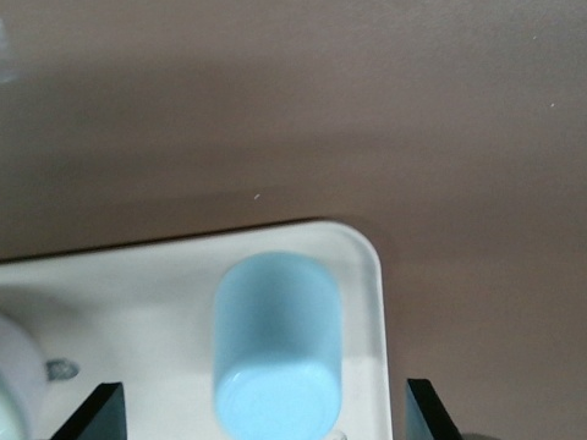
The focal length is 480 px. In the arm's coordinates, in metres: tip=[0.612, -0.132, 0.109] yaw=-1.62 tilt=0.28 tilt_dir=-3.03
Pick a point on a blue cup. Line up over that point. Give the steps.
Blue cup: pixel (276, 359)
Where the gripper would land: (268, 332)
Offset right in the picture ≈ 0.003 m
Offset up in the picture ≈ -0.005 m
Picture right, in the arm's axes = (cos(yaw), sin(yaw)) = (cos(-1.62), sin(-1.62)) = (-0.049, -0.999)
Picture up, in the arm's axes = (-sin(yaw), cos(yaw)) = (0.999, -0.049)
Move = offset right * picture right + offset up * picture up = 0.003 * (-0.049, -0.999) + (-0.005) * (0.999, -0.049) = (-0.005, -0.003) m
Goal = tip + move = (0.612, -0.132) + (-0.005, -0.003) = (0.607, -0.135) m
Distance to move = sqrt((-0.005)^2 + (-0.003)^2) = 0.006 m
Lined up before the move (within 0.02 m)? 0.006 < 0.02, so yes
